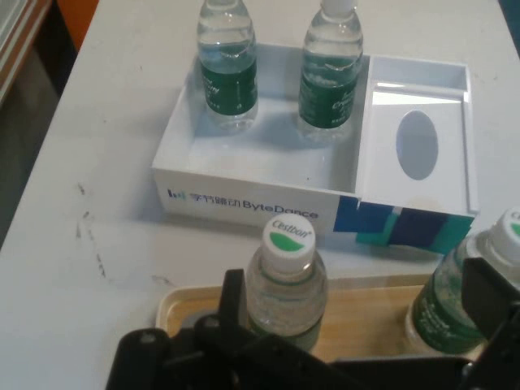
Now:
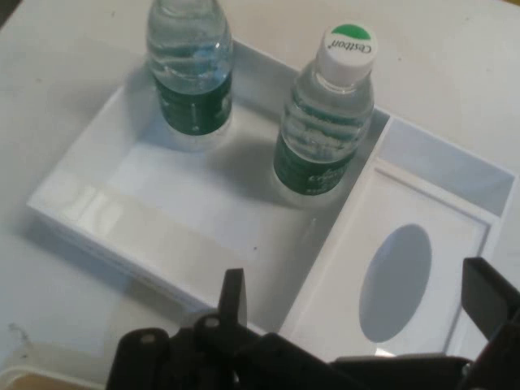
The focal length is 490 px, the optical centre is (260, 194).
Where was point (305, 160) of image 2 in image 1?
[328, 89]
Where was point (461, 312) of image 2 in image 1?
[468, 148]
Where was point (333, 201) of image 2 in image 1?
[350, 135]
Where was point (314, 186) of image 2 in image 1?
[337, 115]
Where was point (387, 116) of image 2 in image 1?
[368, 56]
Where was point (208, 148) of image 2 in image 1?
[247, 127]
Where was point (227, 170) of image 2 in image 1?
[266, 138]
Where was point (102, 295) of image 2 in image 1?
[212, 239]
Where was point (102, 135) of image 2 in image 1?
[179, 124]
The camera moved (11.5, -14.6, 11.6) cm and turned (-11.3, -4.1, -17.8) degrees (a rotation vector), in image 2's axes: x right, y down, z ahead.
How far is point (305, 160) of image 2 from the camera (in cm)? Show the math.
In image 1: (328, 89)
Lens distortion: small
Without the rotation = (328, 89) rotated by (11.3, 4.1, 17.8) degrees = (416, 15)
Parallax in y = 15 - 160 = -145 px
Pixels from centre = 15 - 194 = -179 px
Depth = (focal length · move down - pixels from centre · move ahead) / parallax = (490 · (-14.6) - (-179) · 11.6) / (-145) = (-7154 - (-2076.4)) / (-145) = -5077.6 / (-145) = 35.0 cm
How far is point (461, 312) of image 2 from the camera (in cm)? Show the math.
In image 1: (468, 148)
Lens distortion: small
Without the rotation = (468, 148) rotated by (11.3, 4.1, 17.8) degrees = (536, 123)
Parallax in y = 123 - 312 = -189 px
Pixels from centre = 123 - 194 = -71 px
Depth = (focal length · move down - pixels from centre · move ahead) / parallax = (490 · (-14.6) - (-71) · 11.6) / (-189) = (-7154 - (-823.6)) / (-189) = -6330.4 / (-189) = 33.5 cm
